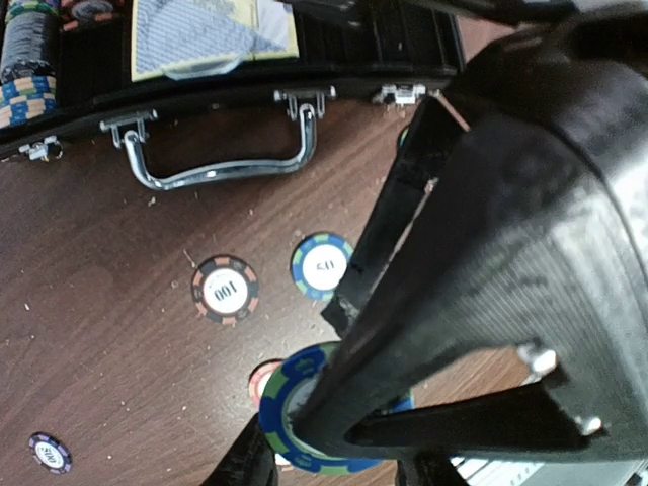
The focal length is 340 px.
What distance is point (164, 18) from the camera at?
5.4 inches
How far would I have to move to get from point (276, 250) to point (334, 322) in a straight line?
3.8 inches
what is distance of point (217, 196) to the camera
7.4 inches
I want to know how far point (437, 246) is from the camera.
1.6 inches
Identify whichever of point (325, 48) and point (334, 322) lies farther from the camera.
point (325, 48)
How far back from the lens is point (276, 250)?
7.8 inches
